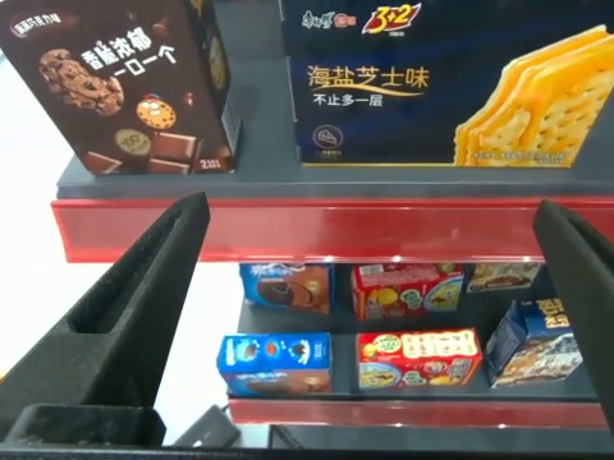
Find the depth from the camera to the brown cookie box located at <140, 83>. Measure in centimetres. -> About 20.0 centimetres.
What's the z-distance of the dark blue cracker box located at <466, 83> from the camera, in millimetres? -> About 191 millimetres.
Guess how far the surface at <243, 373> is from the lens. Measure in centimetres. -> About 48.7 centimetres.
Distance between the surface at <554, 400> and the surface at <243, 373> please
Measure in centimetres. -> About 37.9 centimetres.
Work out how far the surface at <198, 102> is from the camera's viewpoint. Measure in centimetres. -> About 20.8 centimetres.
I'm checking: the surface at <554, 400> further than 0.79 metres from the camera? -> No.
